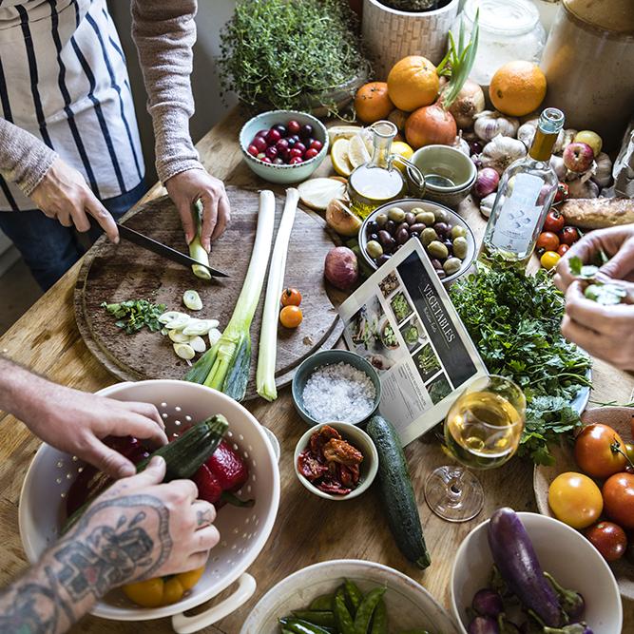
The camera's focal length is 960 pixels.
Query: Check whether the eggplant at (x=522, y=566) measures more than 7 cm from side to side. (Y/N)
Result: N.
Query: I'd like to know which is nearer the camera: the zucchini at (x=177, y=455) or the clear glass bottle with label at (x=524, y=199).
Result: The zucchini.
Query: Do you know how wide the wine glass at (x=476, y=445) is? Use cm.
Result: 7.7 cm.
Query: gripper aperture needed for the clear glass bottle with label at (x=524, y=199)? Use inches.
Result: 3.0 in.
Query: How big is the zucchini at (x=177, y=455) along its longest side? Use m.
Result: 0.211 m.
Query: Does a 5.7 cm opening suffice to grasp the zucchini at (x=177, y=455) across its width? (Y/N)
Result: Y.
